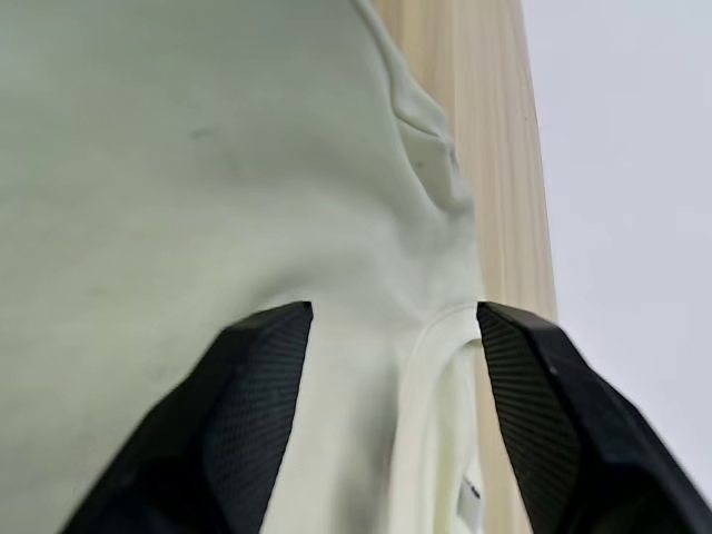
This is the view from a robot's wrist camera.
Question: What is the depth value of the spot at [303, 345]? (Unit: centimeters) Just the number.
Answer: 9.0

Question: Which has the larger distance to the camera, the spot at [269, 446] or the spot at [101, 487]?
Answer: spot at [269, 446]

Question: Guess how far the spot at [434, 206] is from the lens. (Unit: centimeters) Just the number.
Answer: 19.2

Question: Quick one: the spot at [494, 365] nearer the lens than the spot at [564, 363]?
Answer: no

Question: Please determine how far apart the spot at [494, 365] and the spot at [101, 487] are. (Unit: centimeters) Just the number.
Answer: 8.0

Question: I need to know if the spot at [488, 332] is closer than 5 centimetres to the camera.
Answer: no

